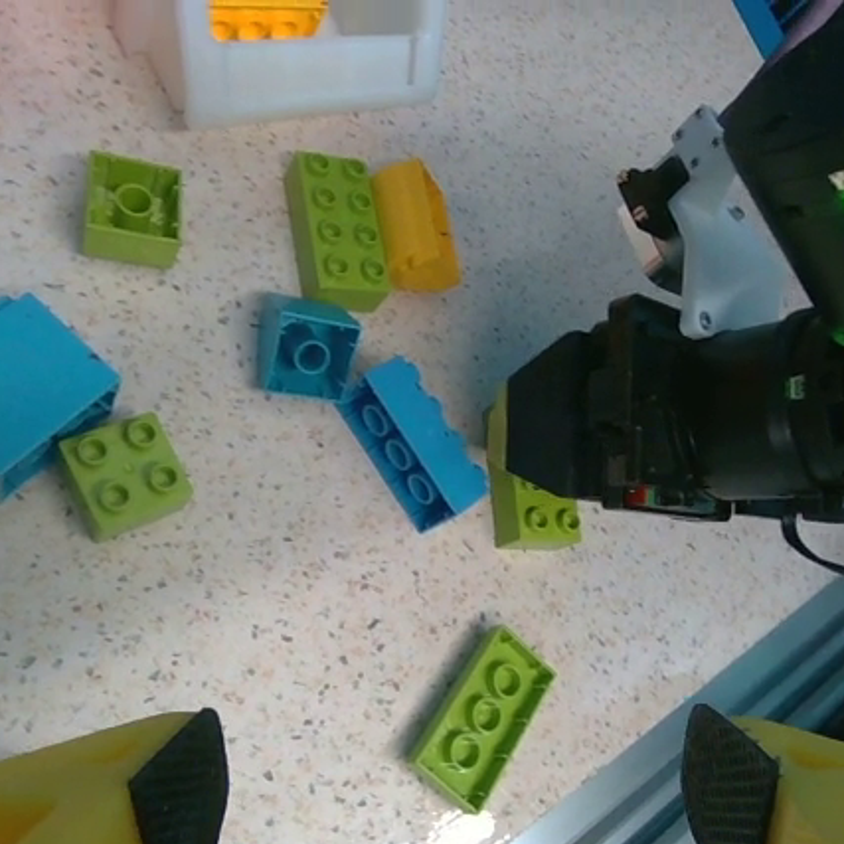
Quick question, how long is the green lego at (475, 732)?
Roughly 65mm
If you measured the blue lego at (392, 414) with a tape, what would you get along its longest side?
Roughly 61mm
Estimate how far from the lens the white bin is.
Roughly 323mm
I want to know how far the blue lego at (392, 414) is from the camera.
Roughly 286mm
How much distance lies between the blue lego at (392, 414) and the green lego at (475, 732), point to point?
Roughly 123mm
